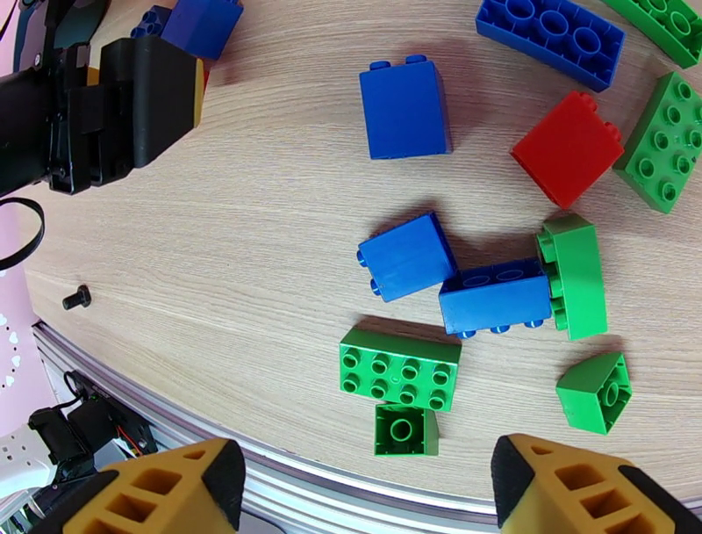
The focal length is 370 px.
How far back from the lens is the red brick near [569, 148]?
Answer: 12 centimetres
Tell me how far into the scene point [435, 248] sits, measured from the camera.
Answer: 16 centimetres
Range to point [105, 363]?
Answer: 35 centimetres
For this image, determine the depth of point [242, 292].
Answer: 23 centimetres
